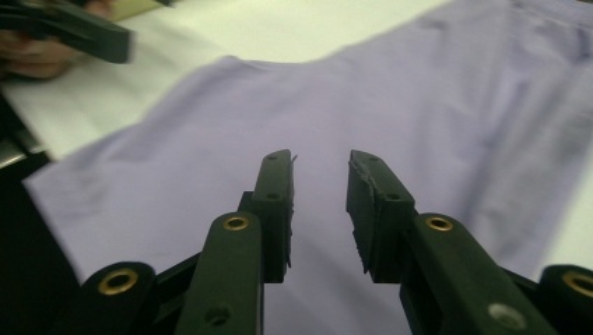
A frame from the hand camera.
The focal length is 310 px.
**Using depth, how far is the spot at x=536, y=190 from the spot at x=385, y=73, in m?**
0.141

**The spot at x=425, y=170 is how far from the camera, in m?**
0.188

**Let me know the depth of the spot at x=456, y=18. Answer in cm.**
33.3

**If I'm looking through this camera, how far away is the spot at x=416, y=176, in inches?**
7.3

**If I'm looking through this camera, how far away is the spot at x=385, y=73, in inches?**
10.2

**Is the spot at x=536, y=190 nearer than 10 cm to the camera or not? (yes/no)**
No

